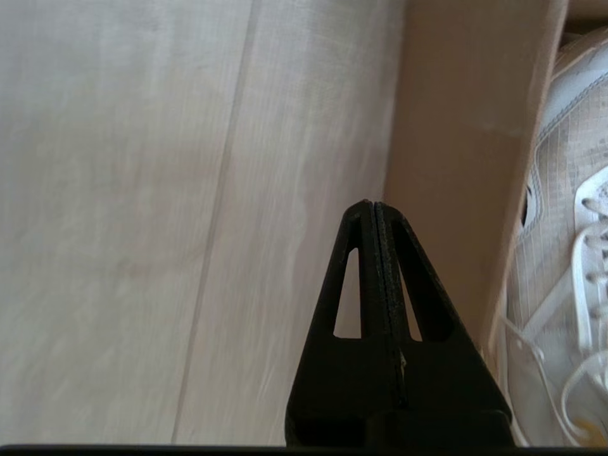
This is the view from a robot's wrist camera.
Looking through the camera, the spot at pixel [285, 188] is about 25.2 cm away.
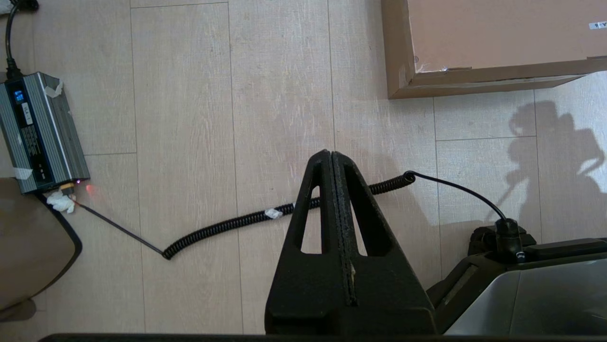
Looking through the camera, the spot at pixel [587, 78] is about 57.8 cm away.
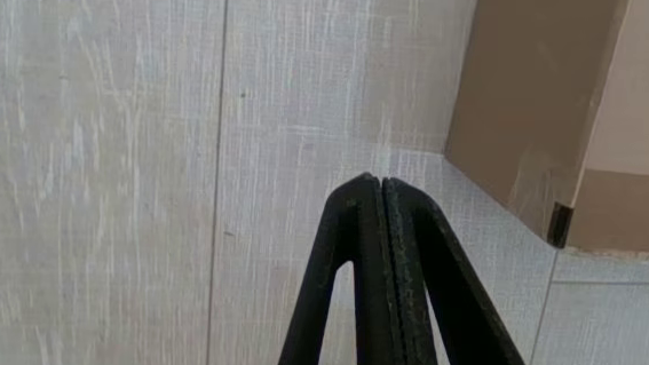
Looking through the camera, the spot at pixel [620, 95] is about 40.8 cm away.
